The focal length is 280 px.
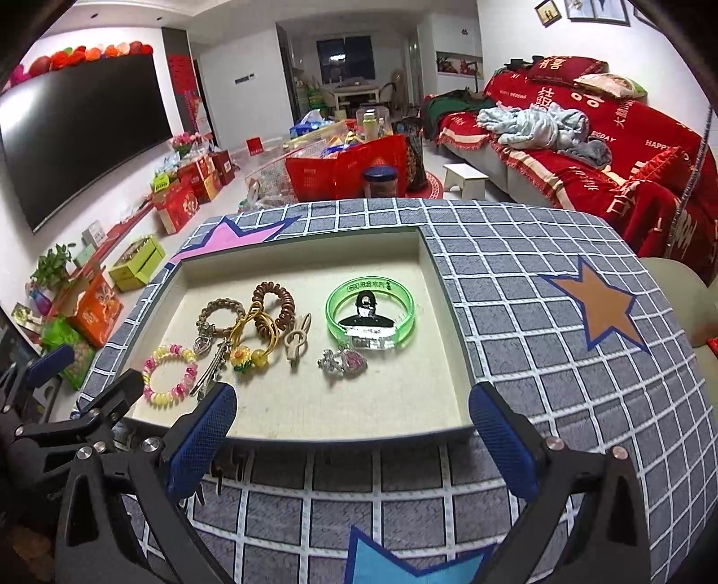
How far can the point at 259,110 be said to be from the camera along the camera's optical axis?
3508mm

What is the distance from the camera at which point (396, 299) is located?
0.813 feet

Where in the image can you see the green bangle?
(370, 312)

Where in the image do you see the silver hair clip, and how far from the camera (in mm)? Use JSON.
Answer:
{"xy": [211, 369], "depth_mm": 206}

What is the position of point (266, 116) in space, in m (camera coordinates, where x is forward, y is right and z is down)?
(3.615, -1.410, -3.147)

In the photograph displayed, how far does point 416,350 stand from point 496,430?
0.131 m

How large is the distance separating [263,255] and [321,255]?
6.7 cm

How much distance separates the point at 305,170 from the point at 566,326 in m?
0.682

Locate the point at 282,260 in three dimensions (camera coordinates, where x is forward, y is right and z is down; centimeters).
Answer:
(29.7, -7.6, -5.1)

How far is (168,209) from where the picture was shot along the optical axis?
1.681 meters

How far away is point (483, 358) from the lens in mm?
196

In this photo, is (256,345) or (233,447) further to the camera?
(256,345)

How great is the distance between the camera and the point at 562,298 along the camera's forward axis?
0.226 metres

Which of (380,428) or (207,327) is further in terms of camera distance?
(207,327)

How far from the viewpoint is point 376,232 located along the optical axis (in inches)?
11.02

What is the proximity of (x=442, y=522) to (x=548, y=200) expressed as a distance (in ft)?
4.002

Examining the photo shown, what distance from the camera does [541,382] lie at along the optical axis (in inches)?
6.76

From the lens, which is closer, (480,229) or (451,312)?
(451,312)

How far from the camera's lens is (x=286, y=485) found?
0.482ft

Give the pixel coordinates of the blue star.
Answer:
(402, 566)
